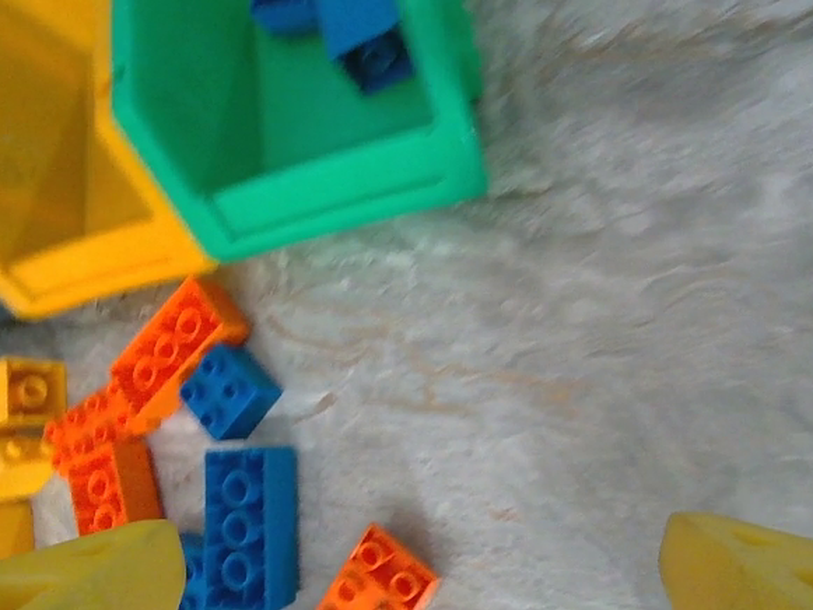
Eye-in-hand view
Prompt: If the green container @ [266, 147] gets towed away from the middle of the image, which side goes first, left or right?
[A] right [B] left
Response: B

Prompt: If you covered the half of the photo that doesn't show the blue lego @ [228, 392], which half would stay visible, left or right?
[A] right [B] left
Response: B

